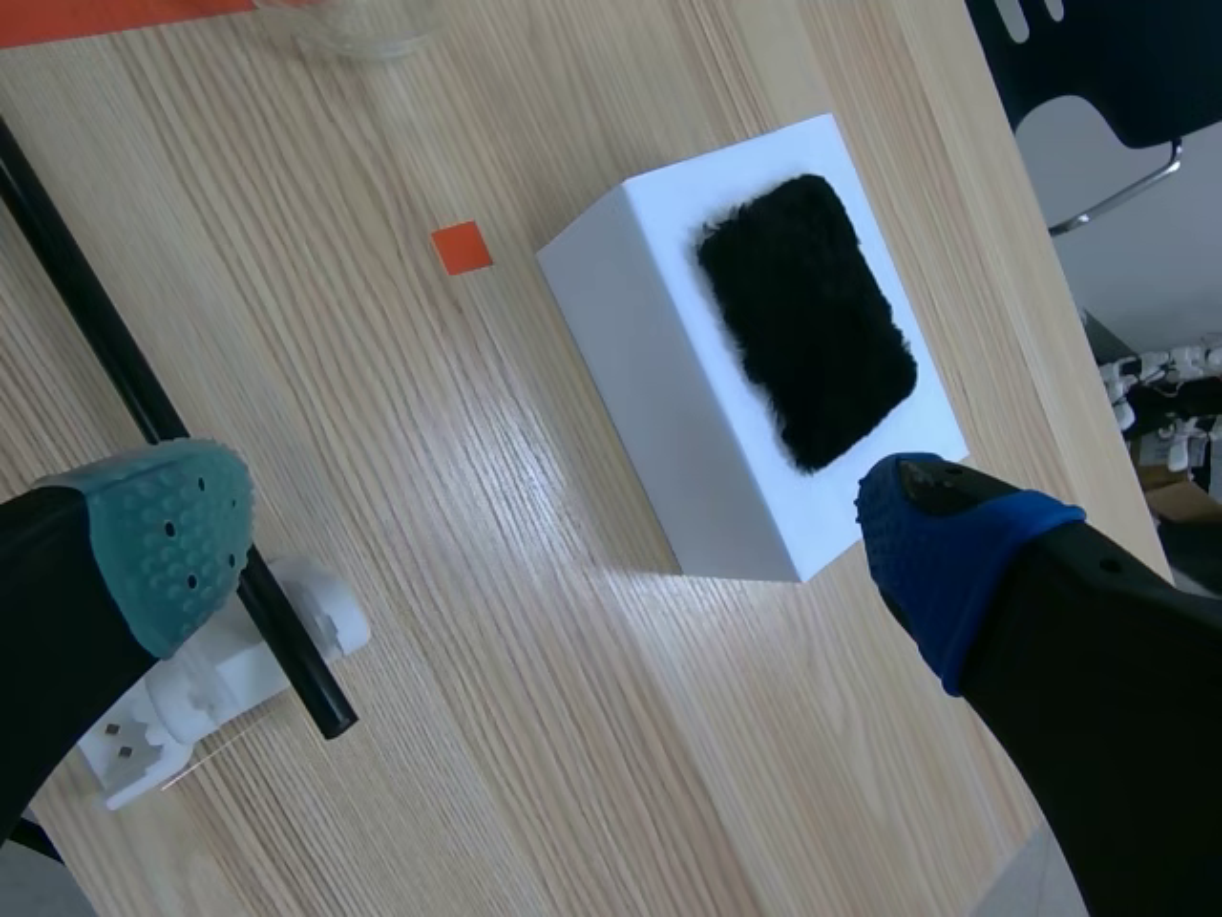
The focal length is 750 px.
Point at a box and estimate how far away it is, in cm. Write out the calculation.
Location: (739, 514)
Edge pixels: (675, 164), (839, 553)
Size in pixels = √((839 − 675)² + (553 − 164)²) = 422 px
Actual size ≈ 15.1 cm
Depth = focal length × actual size ÷ size in pixels = 750 × 15.1 ÷ 422 = 26.8 cm
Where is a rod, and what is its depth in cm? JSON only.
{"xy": [23, 191], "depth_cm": 22.3}
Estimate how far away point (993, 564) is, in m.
0.083
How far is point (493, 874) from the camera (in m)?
0.285
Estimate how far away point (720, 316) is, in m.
0.261
